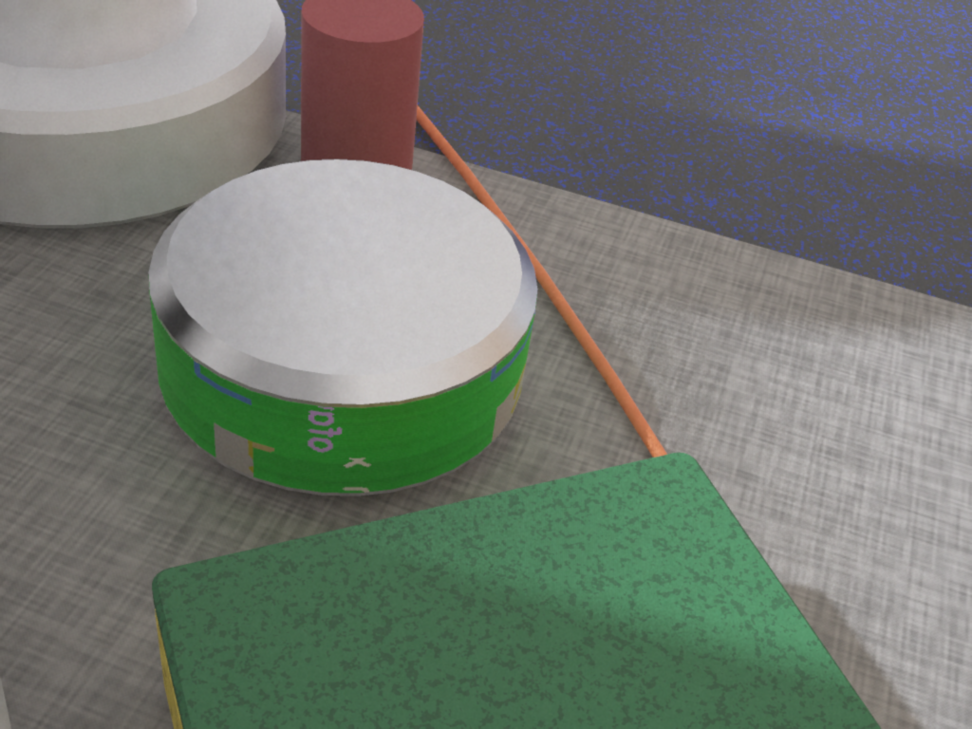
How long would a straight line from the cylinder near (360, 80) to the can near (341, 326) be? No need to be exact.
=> 10 cm.
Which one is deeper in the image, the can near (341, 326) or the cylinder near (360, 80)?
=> The cylinder.
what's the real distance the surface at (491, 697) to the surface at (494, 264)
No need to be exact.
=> 11 cm.
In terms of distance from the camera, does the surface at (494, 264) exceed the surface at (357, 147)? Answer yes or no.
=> No.
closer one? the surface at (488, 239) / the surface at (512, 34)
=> The surface at (488, 239).
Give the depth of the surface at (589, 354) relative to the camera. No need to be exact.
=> 30 cm.
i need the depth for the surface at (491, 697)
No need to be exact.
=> 19 cm.
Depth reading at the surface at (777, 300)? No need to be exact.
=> 32 cm.
